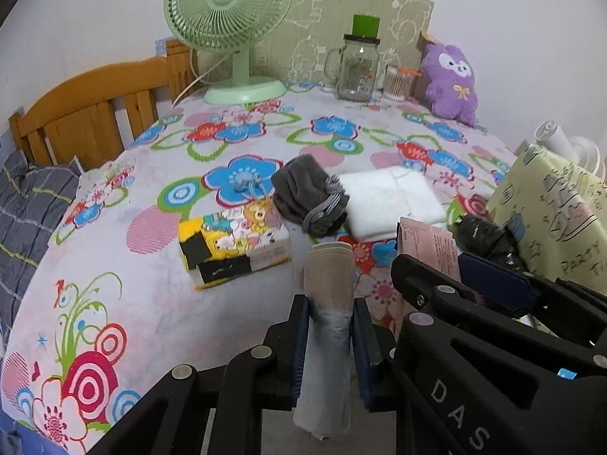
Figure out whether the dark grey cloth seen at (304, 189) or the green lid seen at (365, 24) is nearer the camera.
The dark grey cloth.
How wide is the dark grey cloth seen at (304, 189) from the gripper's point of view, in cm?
Approximately 6.1 cm.
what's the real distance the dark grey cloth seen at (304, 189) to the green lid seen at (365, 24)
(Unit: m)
Approximately 0.423 m.
